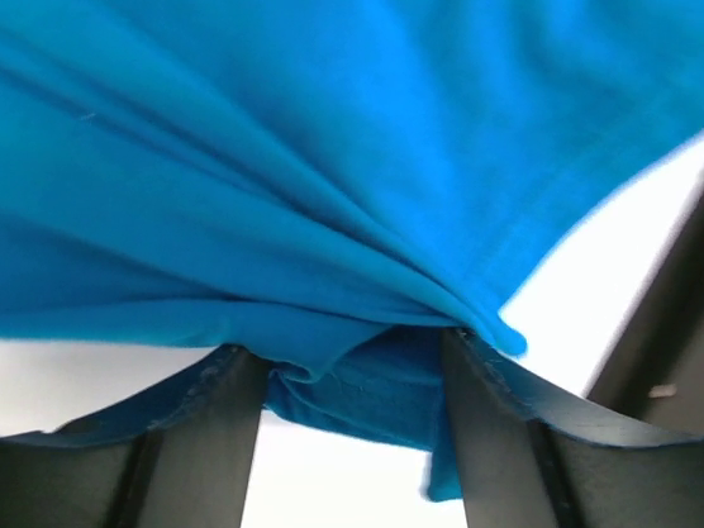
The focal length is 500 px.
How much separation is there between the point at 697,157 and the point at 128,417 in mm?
179

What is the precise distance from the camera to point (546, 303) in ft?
0.570

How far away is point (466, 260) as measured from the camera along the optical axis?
0.151 meters

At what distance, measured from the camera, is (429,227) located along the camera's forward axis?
14.5cm

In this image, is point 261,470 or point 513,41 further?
point 261,470

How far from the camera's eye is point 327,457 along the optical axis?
0.185 meters

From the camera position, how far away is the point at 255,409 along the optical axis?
0.437 feet

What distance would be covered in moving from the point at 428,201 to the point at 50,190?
97 millimetres

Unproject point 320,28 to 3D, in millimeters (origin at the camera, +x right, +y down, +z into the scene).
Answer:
(-8, -58, 123)

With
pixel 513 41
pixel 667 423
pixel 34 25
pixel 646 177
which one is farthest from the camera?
pixel 667 423

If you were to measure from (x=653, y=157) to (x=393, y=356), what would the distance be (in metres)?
0.100

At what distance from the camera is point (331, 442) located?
182 millimetres

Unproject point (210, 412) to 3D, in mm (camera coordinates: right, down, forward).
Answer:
(-26, 28, 94)

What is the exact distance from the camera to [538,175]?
150 millimetres

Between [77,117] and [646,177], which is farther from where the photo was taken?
[646,177]

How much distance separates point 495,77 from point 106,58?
0.098 meters

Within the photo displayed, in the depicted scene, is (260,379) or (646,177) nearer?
(260,379)

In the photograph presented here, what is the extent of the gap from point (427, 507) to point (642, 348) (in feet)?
0.349

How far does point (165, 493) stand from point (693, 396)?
21.2cm

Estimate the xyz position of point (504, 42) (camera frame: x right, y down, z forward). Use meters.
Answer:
(0.041, -0.059, 0.134)

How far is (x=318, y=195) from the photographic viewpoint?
13.1 centimetres

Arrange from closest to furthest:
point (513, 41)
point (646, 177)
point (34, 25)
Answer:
point (34, 25)
point (513, 41)
point (646, 177)

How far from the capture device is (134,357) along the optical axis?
156mm
